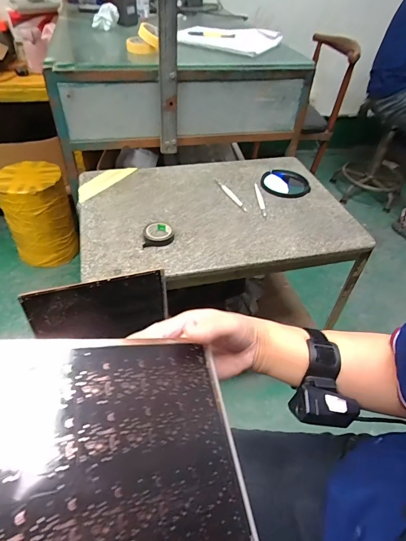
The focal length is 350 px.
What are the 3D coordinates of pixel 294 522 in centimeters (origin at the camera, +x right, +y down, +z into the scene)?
(10.5, 29.0, 40.0)

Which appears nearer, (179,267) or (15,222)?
(179,267)

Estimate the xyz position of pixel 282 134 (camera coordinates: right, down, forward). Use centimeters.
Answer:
(22.5, -38.6, 98.5)

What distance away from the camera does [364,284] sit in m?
1.39

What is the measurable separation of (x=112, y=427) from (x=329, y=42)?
6.835ft

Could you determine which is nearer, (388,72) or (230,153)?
(230,153)

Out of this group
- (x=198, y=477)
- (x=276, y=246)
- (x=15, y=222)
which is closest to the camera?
(x=198, y=477)

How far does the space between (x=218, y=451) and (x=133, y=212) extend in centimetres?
58.9

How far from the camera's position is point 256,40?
101.0 centimetres

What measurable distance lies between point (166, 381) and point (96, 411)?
62mm

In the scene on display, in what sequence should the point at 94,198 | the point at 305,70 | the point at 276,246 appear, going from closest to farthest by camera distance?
1. the point at 276,246
2. the point at 94,198
3. the point at 305,70

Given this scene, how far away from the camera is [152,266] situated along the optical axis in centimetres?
64.7

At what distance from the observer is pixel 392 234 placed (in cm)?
167.1

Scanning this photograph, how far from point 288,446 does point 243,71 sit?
0.81 metres

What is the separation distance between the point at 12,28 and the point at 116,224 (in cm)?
107.8

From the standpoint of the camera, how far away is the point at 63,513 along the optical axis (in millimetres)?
215

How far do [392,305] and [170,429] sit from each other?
1.30 meters

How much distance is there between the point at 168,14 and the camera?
0.65 meters

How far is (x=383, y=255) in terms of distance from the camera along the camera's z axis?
4.973ft

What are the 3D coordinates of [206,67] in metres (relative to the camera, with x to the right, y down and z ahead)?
(0.007, -0.469, 0.798)

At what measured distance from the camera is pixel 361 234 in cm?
76.4

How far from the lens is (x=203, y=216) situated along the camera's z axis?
30.45 inches

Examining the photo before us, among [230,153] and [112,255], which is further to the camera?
[230,153]
